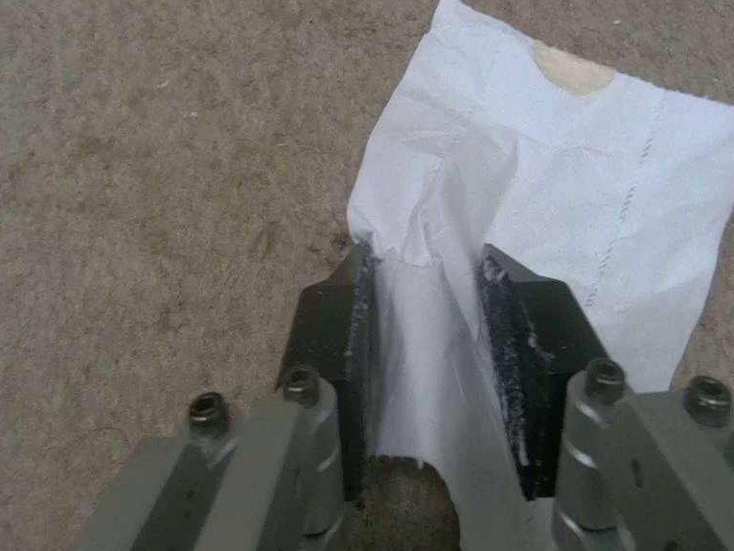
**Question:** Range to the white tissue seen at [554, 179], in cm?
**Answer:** 13.6

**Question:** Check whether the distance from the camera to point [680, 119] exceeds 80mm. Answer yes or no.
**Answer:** yes

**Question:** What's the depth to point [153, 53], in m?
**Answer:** 0.182

